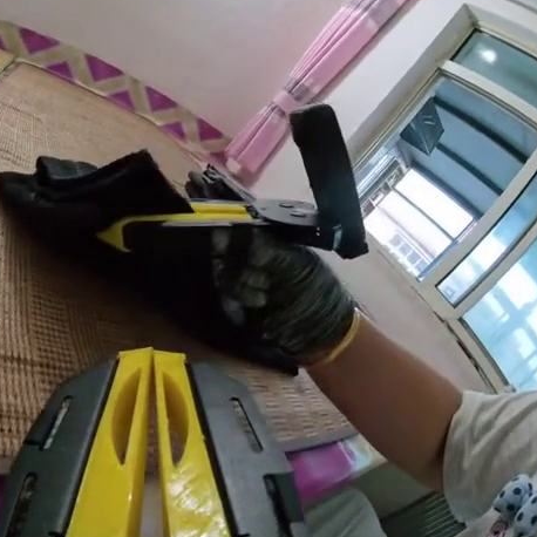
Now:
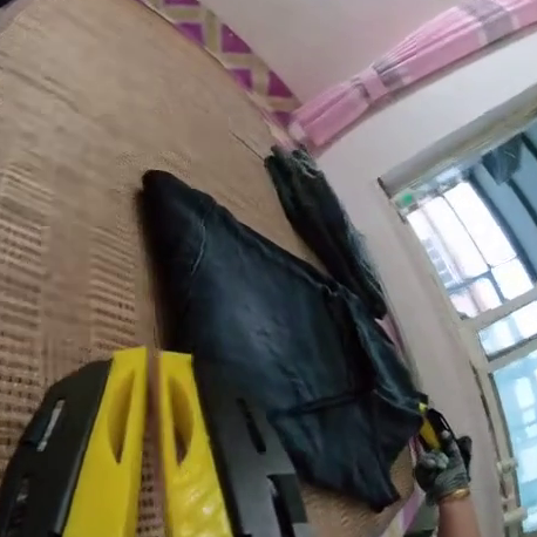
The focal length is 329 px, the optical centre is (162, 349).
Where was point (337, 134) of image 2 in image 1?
[267, 157]
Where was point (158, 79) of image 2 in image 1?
[81, 141]
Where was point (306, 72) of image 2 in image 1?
[228, 110]
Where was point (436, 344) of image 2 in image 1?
[402, 310]
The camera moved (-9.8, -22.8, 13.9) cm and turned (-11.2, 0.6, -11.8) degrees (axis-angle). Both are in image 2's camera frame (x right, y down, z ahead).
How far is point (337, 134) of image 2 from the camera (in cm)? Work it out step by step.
In image 1: (267, 157)
Lens distortion: too large to triangulate
Depth: about 202.1 cm
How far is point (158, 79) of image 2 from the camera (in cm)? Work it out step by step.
In image 1: (81, 141)
Lens distortion: too large to triangulate
Depth: about 61.8 cm
